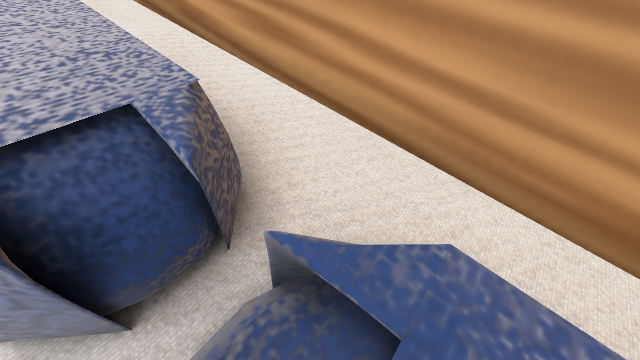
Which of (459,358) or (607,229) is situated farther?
(607,229)

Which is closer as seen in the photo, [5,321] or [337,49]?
[5,321]

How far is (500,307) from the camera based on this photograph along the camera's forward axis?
0.259 feet

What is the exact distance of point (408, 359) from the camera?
0.07 meters

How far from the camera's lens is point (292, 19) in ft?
1.05

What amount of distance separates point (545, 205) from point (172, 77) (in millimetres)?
341

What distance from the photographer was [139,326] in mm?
140

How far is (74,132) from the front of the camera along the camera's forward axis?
0.12m

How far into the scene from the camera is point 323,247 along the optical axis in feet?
0.28

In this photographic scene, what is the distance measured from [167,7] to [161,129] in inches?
21.76

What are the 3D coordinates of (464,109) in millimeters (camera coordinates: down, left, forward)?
(-71, -145, 247)

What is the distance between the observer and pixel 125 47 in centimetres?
16.8

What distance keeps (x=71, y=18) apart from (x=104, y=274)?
206 mm

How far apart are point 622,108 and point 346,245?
9.49 inches

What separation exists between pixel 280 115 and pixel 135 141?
173 mm

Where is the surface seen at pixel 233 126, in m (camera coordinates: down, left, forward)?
(-0.058, 0.093, 0.265)

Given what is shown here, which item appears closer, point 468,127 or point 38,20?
point 38,20

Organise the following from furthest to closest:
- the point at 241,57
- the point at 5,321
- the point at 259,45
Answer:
the point at 241,57 → the point at 259,45 → the point at 5,321

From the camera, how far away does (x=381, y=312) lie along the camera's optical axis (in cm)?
7.5

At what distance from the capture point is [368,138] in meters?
0.28

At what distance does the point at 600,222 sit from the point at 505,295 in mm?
241

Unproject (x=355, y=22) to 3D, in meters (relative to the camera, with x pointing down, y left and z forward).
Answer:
(-0.173, -0.039, 0.270)

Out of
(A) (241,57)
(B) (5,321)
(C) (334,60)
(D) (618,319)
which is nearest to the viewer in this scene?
(B) (5,321)
